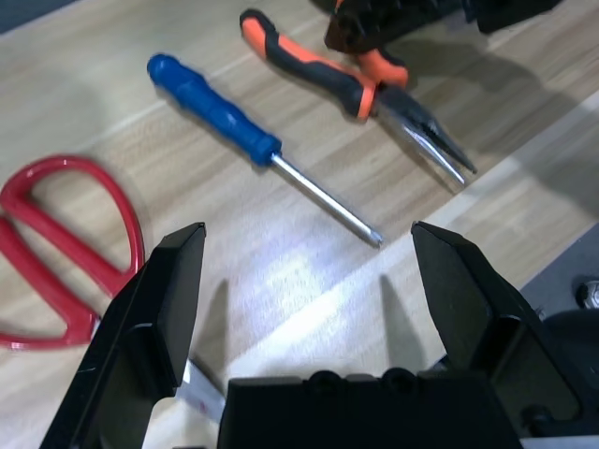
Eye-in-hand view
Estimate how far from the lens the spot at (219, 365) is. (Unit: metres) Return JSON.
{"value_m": 0.170}

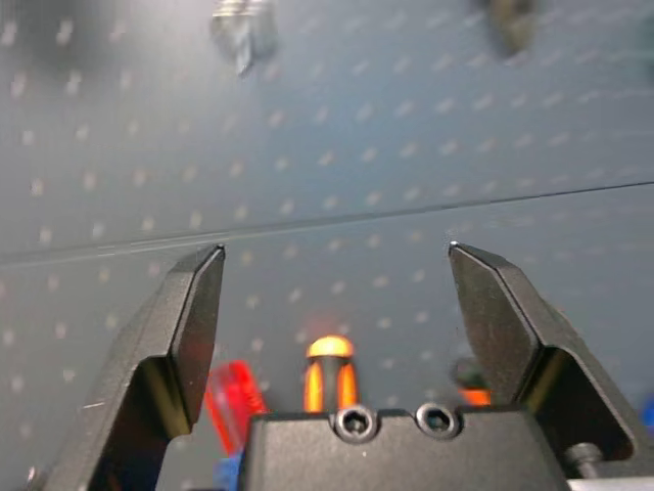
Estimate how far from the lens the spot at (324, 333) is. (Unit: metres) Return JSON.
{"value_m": 0.225}

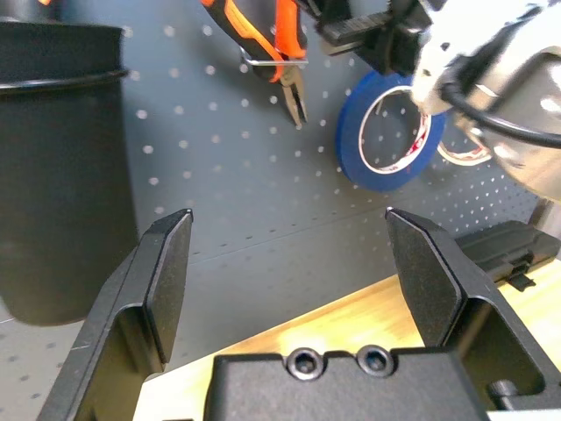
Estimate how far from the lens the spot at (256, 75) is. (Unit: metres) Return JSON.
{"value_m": 0.254}

